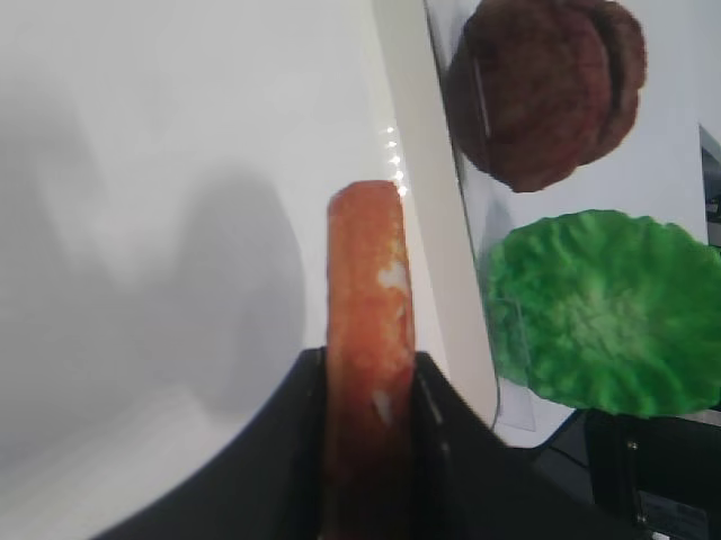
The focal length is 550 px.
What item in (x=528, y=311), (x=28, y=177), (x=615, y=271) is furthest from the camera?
(x=528, y=311)

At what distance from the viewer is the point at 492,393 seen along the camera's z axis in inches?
11.42

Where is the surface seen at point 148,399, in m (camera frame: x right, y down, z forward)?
(-0.074, 0.054, 0.193)

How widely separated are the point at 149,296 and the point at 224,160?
0.058 metres

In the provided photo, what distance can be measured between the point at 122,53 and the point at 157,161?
3.7 centimetres

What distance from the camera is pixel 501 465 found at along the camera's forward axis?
2.93 inches

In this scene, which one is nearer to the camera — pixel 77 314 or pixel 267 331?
pixel 77 314

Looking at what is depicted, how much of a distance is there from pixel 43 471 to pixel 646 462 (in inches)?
16.96

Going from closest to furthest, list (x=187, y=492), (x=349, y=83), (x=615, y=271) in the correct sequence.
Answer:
(x=187, y=492) → (x=349, y=83) → (x=615, y=271)

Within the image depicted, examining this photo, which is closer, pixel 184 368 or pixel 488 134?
pixel 184 368

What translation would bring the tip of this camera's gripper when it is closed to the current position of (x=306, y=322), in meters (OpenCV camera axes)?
(-0.025, 0.006, 0.116)

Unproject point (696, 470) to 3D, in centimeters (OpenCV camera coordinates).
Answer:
(25.1, 17.0, 41.7)

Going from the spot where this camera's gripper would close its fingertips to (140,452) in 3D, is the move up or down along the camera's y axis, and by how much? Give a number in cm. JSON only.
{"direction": "down", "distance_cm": 4.4}

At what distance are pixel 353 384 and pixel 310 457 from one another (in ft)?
0.048

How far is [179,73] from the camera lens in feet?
0.658

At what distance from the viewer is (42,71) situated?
172mm

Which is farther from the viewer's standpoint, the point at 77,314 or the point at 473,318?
the point at 473,318

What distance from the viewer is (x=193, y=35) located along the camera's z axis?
0.668ft

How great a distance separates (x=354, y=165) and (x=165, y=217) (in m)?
0.091

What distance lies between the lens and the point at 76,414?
0.177 meters

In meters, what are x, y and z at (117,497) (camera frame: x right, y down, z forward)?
(-0.081, 0.085, 0.186)

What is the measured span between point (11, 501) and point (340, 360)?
133 mm

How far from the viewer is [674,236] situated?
26.1 centimetres

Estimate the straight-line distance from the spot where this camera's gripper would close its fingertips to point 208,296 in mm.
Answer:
104

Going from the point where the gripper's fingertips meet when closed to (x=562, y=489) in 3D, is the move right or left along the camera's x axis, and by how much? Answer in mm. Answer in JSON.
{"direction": "right", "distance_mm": 24}

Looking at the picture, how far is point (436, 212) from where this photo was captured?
10.83 inches

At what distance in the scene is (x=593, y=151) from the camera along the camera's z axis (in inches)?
9.87
